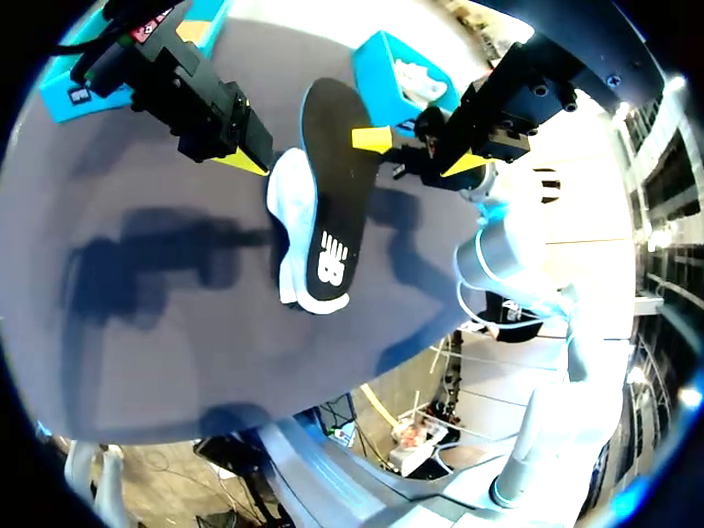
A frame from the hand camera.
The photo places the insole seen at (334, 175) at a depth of 21.7 centimetres.
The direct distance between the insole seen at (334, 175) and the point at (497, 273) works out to 30.5 centimetres.
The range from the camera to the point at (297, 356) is 41.2 centimetres.
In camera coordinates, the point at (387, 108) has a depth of 46.2 centimetres.
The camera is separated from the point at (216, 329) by 32.5 centimetres.
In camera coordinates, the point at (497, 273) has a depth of 33.7 centimetres.
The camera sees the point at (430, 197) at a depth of 68.5 centimetres.
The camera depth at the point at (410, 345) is 61.3 centimetres.
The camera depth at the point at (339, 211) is 22.7 centimetres.
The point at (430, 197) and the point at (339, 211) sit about 54.4 centimetres from each other.
